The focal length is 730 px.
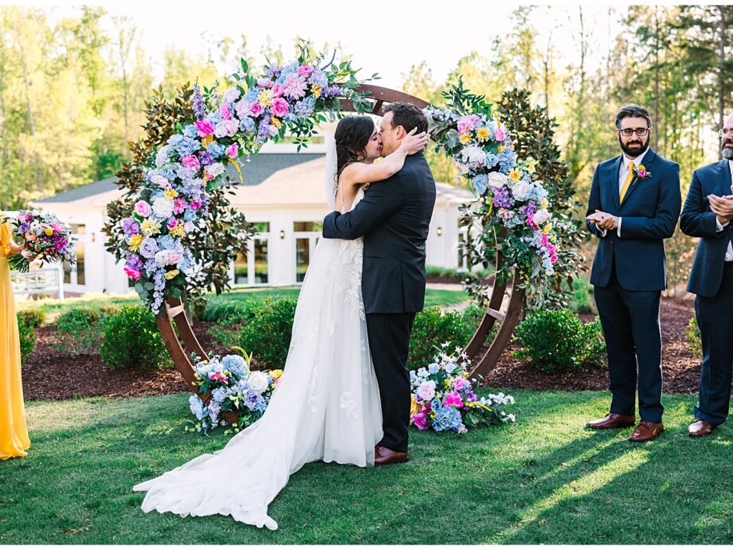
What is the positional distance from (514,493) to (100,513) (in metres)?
2.30

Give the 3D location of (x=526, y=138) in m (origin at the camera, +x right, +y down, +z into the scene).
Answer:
(1.81, -1.55, 8.21)

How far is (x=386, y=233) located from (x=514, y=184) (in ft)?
5.02

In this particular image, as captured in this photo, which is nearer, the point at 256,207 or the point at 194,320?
the point at 194,320

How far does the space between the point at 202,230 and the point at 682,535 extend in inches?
212

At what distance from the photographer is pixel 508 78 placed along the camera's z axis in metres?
21.2

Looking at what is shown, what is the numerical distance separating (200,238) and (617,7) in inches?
633

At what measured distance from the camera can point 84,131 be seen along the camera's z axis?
2619 cm

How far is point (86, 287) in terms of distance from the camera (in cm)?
2246

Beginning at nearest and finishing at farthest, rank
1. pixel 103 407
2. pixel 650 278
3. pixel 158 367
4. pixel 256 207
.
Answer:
pixel 650 278 < pixel 103 407 < pixel 158 367 < pixel 256 207

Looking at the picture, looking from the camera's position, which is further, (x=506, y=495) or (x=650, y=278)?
(x=650, y=278)

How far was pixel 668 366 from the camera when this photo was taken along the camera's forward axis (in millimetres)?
7662

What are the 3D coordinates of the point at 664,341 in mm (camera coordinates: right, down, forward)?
(3700, 824, 8992)

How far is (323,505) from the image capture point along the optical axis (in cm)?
399

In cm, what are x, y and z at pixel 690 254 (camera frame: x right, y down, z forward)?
(614, -38, 1370)

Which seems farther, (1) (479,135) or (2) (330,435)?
(1) (479,135)

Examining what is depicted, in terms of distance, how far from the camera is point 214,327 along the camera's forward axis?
972 centimetres

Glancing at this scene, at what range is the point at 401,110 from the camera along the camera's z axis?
4.68 meters

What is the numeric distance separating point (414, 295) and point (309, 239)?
17.3 m

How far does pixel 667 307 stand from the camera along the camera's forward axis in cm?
1242

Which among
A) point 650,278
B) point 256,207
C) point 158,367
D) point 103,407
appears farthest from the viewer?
point 256,207

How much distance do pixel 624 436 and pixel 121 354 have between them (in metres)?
5.07

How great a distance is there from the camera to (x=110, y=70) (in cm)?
3158
